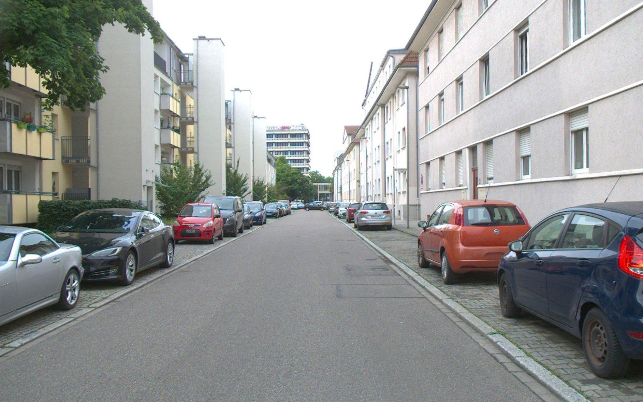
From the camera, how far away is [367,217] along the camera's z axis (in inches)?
1110

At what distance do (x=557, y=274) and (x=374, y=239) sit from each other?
1659cm

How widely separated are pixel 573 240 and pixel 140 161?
25.4 metres

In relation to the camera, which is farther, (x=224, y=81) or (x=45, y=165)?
(x=224, y=81)

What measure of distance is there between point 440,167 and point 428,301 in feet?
64.8

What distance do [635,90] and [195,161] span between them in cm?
4524

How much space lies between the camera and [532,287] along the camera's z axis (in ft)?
20.9

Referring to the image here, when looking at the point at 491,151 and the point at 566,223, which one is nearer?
the point at 566,223

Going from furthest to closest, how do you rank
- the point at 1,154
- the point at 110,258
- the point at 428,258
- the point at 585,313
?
the point at 1,154, the point at 428,258, the point at 110,258, the point at 585,313

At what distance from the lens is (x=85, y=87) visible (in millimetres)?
14604

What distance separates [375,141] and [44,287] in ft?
162

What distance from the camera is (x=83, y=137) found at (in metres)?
31.4

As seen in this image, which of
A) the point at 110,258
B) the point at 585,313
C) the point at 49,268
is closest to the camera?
the point at 585,313

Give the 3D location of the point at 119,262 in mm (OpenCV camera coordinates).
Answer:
(-3913, 1140, 10704)

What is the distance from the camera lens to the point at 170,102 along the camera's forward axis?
1829 inches

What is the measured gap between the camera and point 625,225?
479cm

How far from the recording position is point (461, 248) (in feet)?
31.8

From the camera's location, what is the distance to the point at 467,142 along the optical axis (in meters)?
22.6

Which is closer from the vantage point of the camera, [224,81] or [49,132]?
[49,132]

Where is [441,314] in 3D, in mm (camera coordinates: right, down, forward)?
(1689, 1518, 7705)

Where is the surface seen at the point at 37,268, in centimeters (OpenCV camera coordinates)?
(-392, 88, 765)

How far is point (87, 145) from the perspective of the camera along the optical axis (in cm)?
3140

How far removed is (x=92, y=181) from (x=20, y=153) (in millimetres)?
5465
